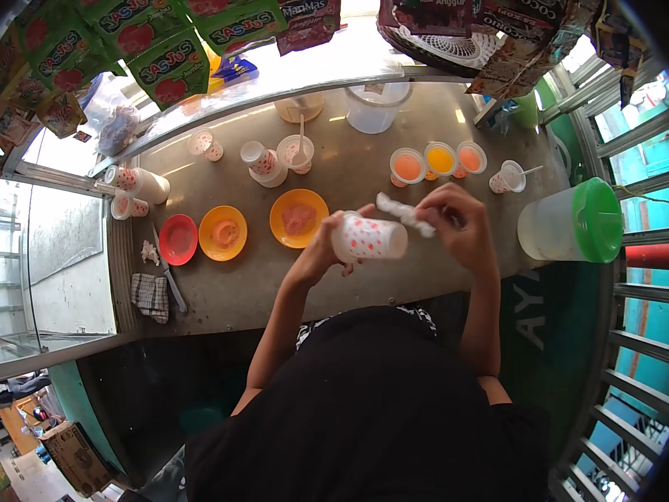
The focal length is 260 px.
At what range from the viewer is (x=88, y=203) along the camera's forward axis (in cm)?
47.1

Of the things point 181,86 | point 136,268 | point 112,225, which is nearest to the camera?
point 181,86

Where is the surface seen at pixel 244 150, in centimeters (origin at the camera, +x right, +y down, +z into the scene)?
(-16.1, -18.6, 42.5)

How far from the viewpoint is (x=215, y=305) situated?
53.6 centimetres

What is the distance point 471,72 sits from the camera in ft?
0.94

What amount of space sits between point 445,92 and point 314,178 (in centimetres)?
43.0

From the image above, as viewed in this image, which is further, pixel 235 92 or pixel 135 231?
pixel 135 231

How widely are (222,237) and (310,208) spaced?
211mm

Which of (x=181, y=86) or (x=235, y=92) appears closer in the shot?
(x=181, y=86)

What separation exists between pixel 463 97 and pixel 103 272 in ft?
3.43

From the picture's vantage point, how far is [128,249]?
53.5 cm

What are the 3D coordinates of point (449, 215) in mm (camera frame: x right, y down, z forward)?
(155, -48, 321)

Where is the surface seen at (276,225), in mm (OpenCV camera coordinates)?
(-121, -55, 532)

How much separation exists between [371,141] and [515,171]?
13.66 inches

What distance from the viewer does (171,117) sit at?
1.243 feet

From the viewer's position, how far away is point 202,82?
18.2 cm

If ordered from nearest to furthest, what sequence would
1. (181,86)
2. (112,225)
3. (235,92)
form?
(181,86), (235,92), (112,225)

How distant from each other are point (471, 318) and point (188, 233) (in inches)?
23.84

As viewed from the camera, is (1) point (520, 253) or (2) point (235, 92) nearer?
(2) point (235, 92)

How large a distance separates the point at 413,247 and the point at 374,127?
276mm

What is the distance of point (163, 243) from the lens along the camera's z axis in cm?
53.8

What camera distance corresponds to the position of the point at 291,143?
0.49 metres

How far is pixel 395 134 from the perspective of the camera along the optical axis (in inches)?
21.38
